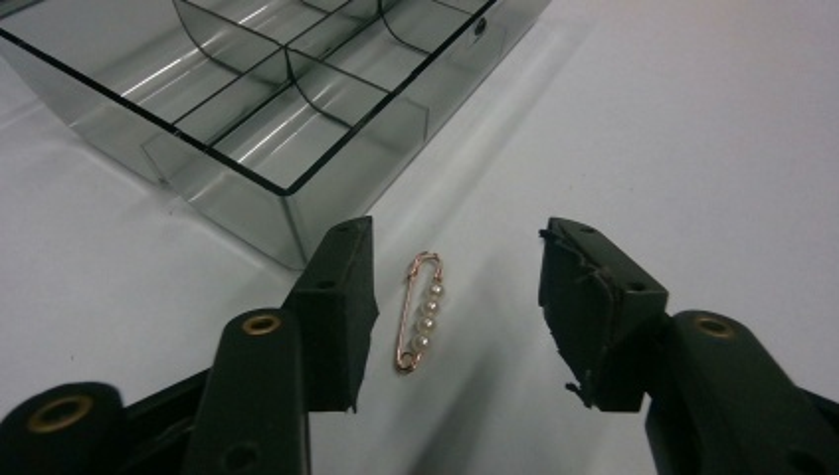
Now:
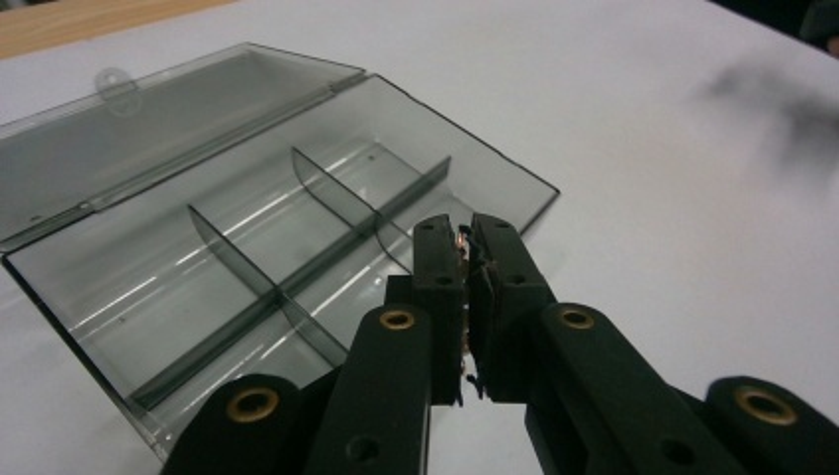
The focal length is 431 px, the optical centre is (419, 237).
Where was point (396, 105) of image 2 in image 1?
out of view
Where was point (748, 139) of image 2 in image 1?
out of view
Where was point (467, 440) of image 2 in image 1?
[522, 181]
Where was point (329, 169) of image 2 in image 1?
out of view
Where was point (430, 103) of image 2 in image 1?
out of view
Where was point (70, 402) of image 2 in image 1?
[90, 195]
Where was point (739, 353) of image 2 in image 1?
[801, 84]
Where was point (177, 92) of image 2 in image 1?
out of view
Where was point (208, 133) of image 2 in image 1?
out of view
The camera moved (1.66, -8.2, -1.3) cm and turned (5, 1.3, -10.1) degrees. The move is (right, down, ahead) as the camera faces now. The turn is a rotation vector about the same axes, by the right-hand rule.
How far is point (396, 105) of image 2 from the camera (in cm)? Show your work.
Same point in image 1: out of view, so can't triangulate
Depth by eye ≈ 24.3 cm
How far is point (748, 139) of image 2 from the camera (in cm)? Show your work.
Same point in image 1: out of view, so can't triangulate
Depth by eye ≈ 35.3 cm
